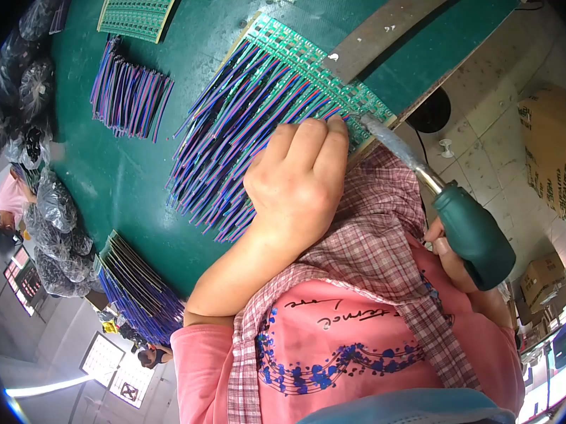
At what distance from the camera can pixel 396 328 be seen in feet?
0.485

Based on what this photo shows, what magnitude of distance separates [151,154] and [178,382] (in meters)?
0.311

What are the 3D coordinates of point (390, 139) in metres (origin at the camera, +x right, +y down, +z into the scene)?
(0.080, -0.055, 0.142)

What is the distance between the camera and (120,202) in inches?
14.47

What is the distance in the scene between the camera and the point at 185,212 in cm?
30.8

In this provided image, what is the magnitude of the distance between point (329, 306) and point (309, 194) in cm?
11.5

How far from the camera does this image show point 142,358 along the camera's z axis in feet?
5.256

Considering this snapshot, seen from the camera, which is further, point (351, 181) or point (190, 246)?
point (190, 246)

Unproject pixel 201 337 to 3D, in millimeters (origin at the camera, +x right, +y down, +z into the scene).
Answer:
(-102, 153, 220)

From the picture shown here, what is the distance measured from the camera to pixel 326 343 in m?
0.167

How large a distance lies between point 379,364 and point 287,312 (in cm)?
10.5

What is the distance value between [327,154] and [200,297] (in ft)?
0.791

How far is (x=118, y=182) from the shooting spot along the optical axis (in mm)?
329

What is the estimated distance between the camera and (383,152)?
33.1 centimetres

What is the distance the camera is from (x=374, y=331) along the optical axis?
0.509ft

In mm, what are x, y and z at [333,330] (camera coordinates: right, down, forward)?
(45, 107, 172)

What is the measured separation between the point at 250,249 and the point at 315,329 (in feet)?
0.337

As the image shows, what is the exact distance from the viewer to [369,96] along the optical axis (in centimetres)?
16.6

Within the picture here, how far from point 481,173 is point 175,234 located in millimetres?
1353
